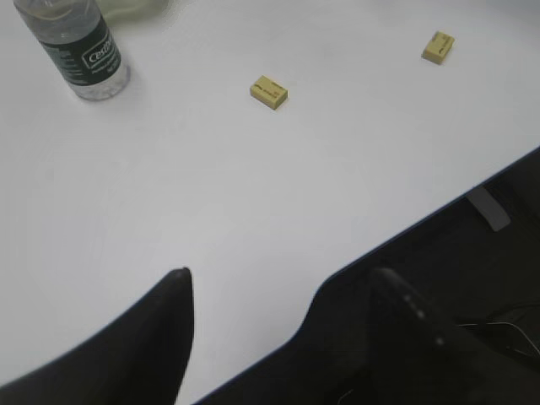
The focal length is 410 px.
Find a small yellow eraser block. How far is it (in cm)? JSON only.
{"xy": [265, 90], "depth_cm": 40.1}
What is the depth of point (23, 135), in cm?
39.3
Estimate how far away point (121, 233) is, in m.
0.346
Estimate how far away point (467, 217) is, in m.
1.108
